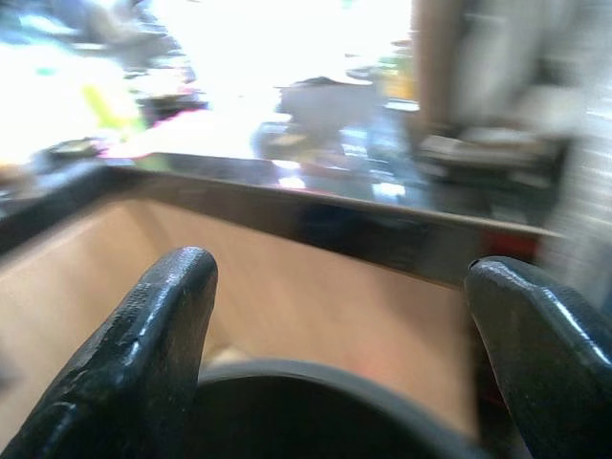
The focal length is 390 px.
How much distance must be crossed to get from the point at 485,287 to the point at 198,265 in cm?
6.8

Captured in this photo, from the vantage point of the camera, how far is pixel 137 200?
981mm

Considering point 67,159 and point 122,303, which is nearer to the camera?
point 122,303

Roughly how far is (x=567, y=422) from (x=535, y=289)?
0.91 inches

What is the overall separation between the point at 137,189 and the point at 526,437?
3.231 ft

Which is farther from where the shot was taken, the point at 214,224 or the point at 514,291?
the point at 214,224

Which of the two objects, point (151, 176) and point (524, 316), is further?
point (151, 176)

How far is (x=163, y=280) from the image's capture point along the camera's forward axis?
0.256 ft

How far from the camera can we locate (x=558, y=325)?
67mm

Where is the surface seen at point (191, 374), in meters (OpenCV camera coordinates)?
(-0.024, 0.031, 0.081)

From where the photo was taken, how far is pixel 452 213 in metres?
0.382

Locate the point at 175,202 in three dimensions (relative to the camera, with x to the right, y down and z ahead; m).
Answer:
(-0.295, -0.056, 0.863)

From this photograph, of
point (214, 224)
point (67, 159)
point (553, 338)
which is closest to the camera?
point (553, 338)

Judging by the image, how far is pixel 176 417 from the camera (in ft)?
0.235

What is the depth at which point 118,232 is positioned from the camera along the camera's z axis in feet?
3.298

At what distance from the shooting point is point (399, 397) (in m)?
0.149

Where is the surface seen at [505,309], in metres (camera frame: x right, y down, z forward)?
(0.043, 0.018, 0.083)

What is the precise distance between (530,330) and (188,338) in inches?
2.65

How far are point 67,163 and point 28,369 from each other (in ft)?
1.734

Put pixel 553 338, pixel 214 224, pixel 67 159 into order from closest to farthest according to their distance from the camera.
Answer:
pixel 553 338
pixel 214 224
pixel 67 159

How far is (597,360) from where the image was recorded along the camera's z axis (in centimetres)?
6.0

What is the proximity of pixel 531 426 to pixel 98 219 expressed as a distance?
106.0 cm

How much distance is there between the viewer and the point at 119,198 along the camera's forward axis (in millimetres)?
999
